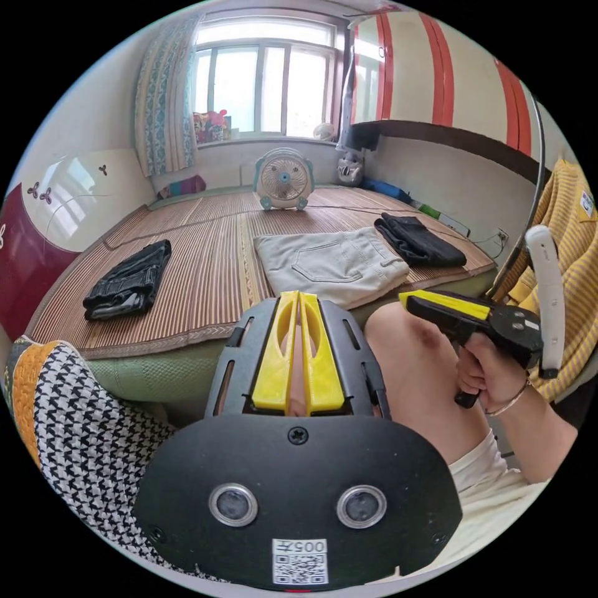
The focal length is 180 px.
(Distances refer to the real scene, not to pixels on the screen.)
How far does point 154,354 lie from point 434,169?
2267mm

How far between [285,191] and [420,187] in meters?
1.50

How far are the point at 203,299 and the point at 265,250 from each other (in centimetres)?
22.3

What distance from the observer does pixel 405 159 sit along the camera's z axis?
1296mm

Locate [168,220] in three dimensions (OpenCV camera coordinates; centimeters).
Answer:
(-87.4, -54.5, 88.8)

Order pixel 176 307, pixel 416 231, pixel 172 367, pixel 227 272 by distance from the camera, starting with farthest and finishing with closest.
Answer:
1. pixel 416 231
2. pixel 227 272
3. pixel 176 307
4. pixel 172 367

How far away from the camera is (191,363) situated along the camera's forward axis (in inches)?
12.23

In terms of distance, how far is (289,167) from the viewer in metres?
0.79

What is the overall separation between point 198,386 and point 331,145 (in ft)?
8.13

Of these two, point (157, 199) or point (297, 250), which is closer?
point (297, 250)

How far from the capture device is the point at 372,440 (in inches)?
1.76

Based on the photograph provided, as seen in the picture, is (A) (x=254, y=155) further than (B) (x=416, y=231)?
Yes

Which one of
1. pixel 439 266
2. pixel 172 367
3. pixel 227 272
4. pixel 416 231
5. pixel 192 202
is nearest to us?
pixel 172 367

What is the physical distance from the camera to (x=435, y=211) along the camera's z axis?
126.0 cm

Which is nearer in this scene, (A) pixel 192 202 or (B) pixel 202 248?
(B) pixel 202 248

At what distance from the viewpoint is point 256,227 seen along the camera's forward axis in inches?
27.93

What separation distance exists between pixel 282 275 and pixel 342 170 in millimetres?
1982

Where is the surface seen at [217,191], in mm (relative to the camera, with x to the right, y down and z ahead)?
(-825, -1105, 1427)

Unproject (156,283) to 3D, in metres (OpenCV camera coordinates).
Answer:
(-0.431, -0.059, 0.416)

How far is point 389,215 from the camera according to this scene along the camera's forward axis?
0.73 metres

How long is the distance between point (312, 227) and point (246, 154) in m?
1.54

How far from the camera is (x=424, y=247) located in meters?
0.55

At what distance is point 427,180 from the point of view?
121.6 cm
